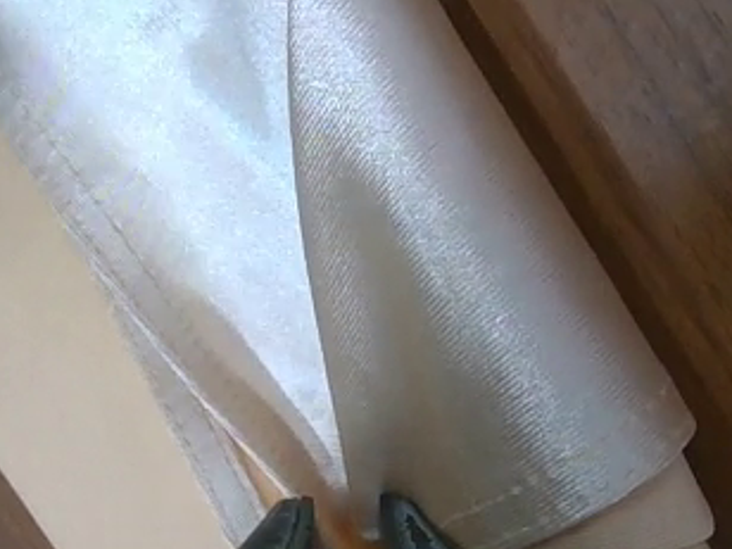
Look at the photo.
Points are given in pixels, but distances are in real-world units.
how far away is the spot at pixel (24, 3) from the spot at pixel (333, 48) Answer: approx 0.058 meters
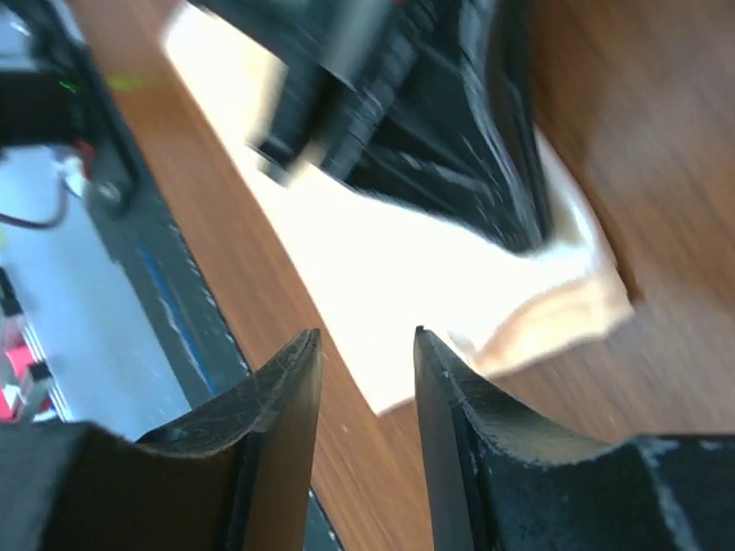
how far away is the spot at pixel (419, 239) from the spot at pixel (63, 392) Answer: approx 0.711 meters
